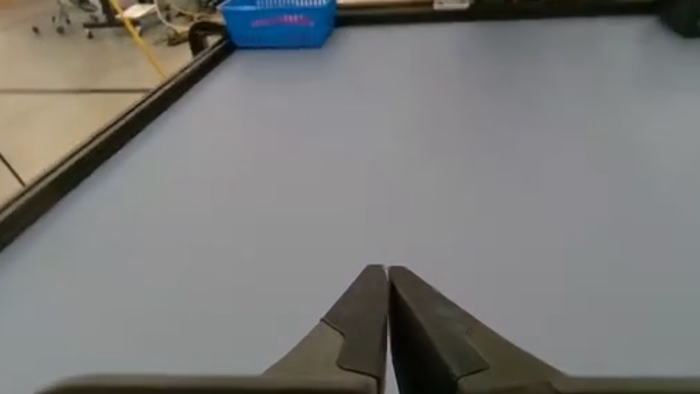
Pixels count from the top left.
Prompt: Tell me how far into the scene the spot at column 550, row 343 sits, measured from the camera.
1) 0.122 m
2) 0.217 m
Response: 2

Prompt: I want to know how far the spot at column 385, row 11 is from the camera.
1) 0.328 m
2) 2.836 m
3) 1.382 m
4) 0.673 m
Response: 4

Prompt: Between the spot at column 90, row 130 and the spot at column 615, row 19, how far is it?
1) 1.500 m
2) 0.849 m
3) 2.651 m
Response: 3

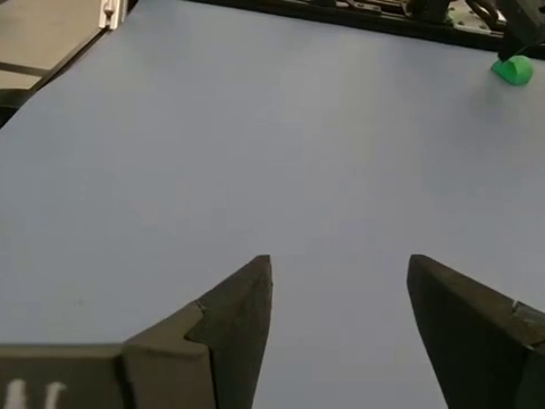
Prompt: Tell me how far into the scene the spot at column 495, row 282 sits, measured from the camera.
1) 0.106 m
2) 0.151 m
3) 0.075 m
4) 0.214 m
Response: 4

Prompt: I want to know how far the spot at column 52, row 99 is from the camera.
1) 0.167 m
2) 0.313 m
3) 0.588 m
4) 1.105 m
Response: 2

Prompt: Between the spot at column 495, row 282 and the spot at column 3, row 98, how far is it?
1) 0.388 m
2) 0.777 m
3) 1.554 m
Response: 1

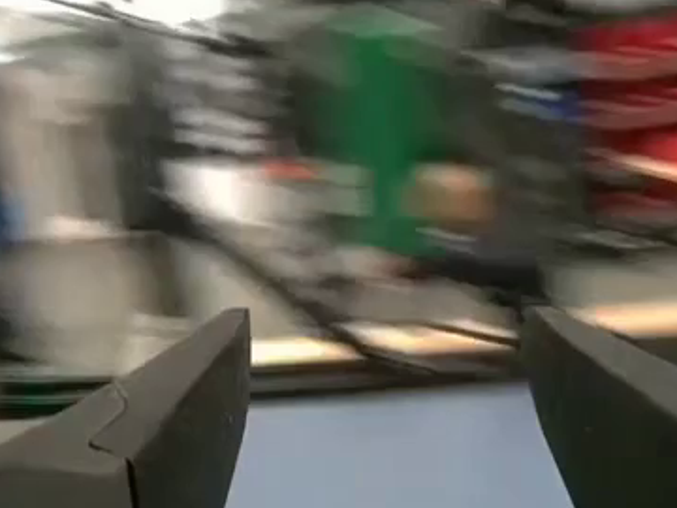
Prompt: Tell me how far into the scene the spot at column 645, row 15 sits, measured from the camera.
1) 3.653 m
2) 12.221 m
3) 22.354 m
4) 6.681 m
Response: 1

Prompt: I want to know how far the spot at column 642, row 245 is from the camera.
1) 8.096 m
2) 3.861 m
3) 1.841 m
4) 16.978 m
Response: 2

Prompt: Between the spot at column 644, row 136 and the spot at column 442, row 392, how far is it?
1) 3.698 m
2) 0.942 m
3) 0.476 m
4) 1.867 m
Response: 1

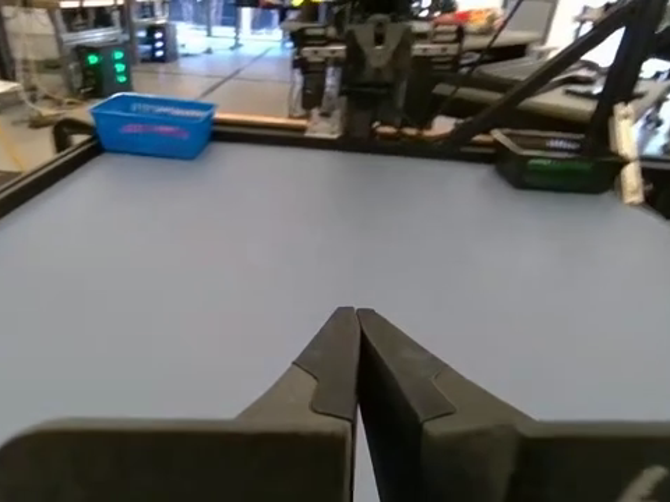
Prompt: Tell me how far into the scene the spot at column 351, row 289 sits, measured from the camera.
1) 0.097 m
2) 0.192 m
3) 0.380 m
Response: 3

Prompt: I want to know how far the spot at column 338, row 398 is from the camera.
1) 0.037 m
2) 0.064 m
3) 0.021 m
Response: 2

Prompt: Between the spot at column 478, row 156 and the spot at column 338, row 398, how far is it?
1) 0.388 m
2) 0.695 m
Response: 2

